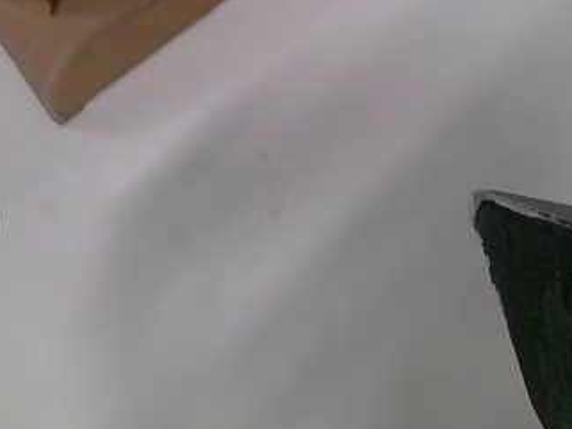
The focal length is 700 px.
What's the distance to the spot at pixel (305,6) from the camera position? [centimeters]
16.4 cm.
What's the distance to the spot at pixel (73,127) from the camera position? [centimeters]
15.9 cm.
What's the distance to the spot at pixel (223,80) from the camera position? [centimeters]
15.9 cm.
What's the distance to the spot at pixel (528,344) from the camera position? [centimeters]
9.5 cm.
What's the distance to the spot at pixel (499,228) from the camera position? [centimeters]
10.0 cm.
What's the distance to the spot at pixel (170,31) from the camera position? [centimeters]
16.4 cm.
